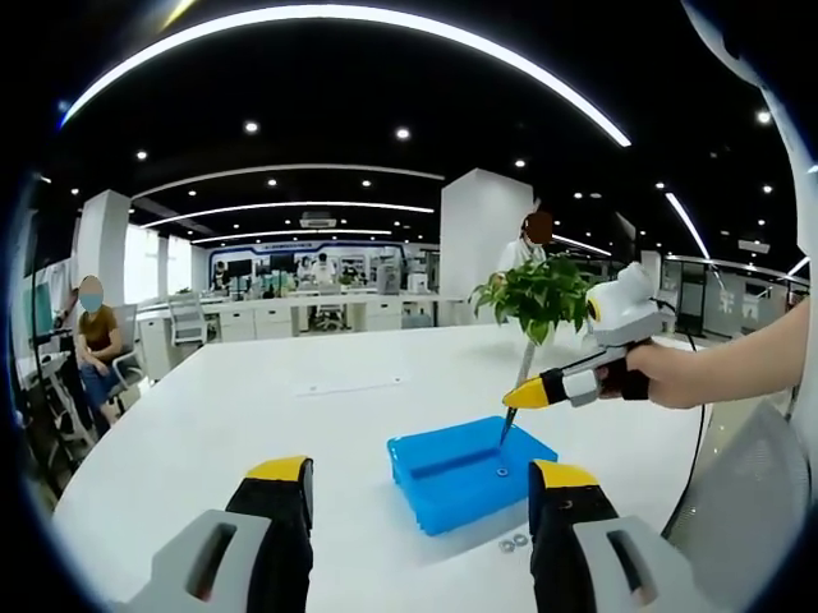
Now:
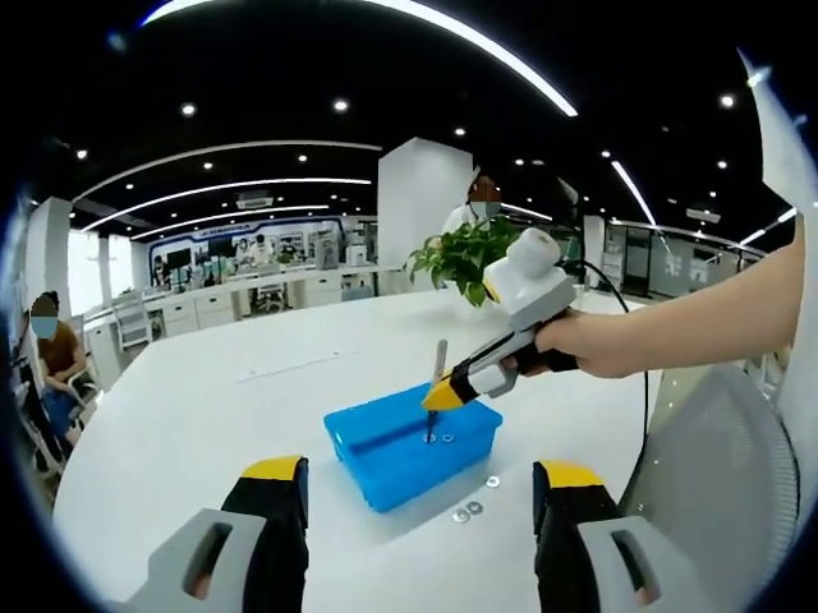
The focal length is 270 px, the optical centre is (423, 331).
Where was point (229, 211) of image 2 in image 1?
[292, 228]
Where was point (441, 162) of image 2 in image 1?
[502, 194]
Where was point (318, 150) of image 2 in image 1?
[382, 176]
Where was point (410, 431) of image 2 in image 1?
[468, 461]
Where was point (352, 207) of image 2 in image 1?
[414, 235]
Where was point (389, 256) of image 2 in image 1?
[450, 285]
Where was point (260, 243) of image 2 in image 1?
[322, 262]
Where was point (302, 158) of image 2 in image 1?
[365, 184]
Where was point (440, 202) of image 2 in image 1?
[500, 234]
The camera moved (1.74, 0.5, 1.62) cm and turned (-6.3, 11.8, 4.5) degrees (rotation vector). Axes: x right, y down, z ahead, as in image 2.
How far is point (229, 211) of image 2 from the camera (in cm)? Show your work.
Same point in image 1: (292, 228)
Lens distortion: too large to triangulate
Depth by eye ≈ 412.0 cm
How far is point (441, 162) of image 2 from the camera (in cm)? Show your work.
Same point in image 1: (502, 194)
Lens distortion: too large to triangulate
Depth by eye ≈ 300.2 cm
